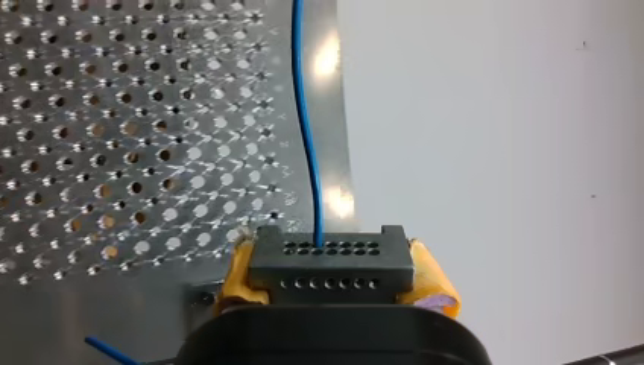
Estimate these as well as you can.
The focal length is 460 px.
1. At what distance from the camera does the point at (239, 34) appear (centimeters)?
It's 32.1 centimetres away.
2. Quick one: depth of the point at (606, 169) (centimeters)?
42.0 centimetres, roughly.
3. What's the range from the camera to the point at (275, 32) (centimeters)?
The point at (275, 32) sits about 32.8 centimetres away.
4. Can you estimate how far the point at (275, 32) is from the point at (369, 196) (centimeters)?
About 13.9 centimetres.
5. Length of the straight line joining the point at (43, 341) and the point at (284, 204) (centimeters)?
The distance is about 17.9 centimetres.
